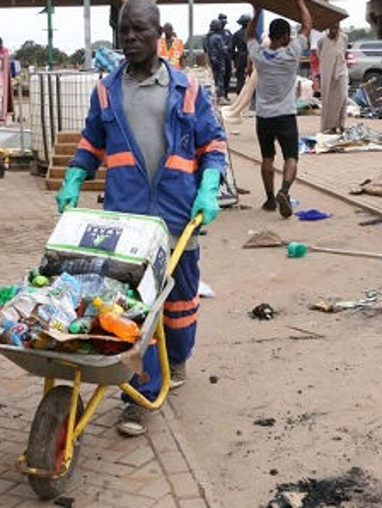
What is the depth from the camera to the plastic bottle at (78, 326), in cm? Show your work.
Edge pixels: (68, 326), (91, 326)
Real size across the line of sight: about 8.4 cm
Apparent size = 91 - 68 = 23 px
Focal length: about 920 px
Distance = focal length * real size / apparent size = 920 * 8.4 / 23 = 336.0 cm
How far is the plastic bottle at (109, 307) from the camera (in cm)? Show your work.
Edge pixels: (92, 302), (122, 314)
Real size across the line of sight: about 12.0 cm
Apparent size = sqrt((122 - 92)^2 + (314 - 302)^2) = 32 px
Distance = focal length * real size / apparent size = 920 * 12.0 / 32 = 345.0 cm
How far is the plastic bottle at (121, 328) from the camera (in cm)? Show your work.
Edge pixels: (98, 318), (140, 335)
Real size across the line of sight: about 16.2 cm
Apparent size = sqrt((140 - 98)^2 + (335 - 318)^2) = 45 px
Distance = focal length * real size / apparent size = 920 * 16.2 / 45 = 331.2 cm
